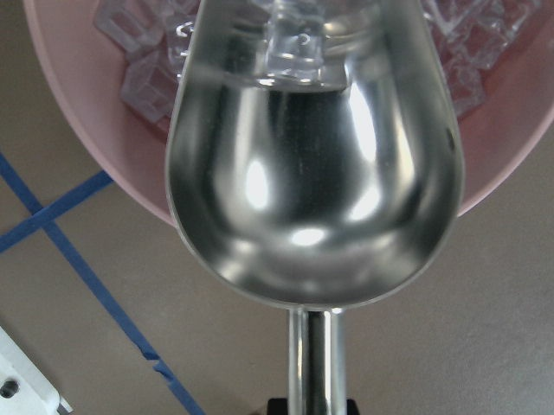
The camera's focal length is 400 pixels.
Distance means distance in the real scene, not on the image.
measured distance the spot at pixel (157, 147) to the spot at pixel (512, 129) - 6.0 in
distance from camera to the spot at pixel (157, 147) - 7.4 in
the spot at pixel (329, 153) depth - 5.3 in
the spot at pixel (144, 326) distance from lens - 11.2 in
the spot at pixel (512, 129) vs the spot at pixel (8, 292) nearer - the spot at pixel (512, 129)
